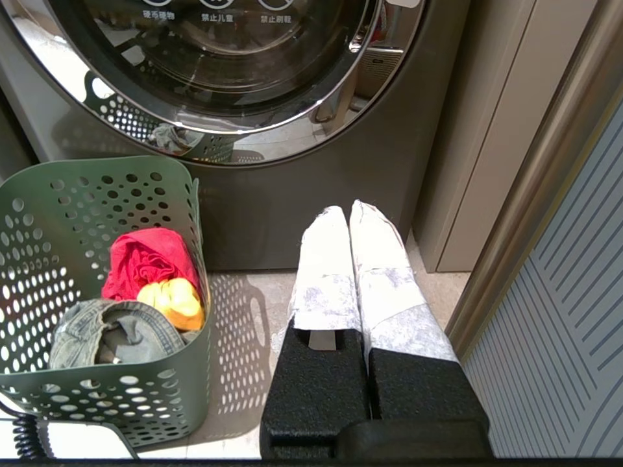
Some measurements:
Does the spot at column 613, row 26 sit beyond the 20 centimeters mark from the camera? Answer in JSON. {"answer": true}
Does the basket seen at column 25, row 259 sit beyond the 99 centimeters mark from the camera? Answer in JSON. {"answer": false}
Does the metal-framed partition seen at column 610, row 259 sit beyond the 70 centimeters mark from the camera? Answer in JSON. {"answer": false}
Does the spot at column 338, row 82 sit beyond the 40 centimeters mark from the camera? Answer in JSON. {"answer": true}
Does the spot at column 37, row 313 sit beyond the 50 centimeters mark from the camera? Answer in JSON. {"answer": true}
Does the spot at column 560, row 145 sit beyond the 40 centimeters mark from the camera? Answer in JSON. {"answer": false}
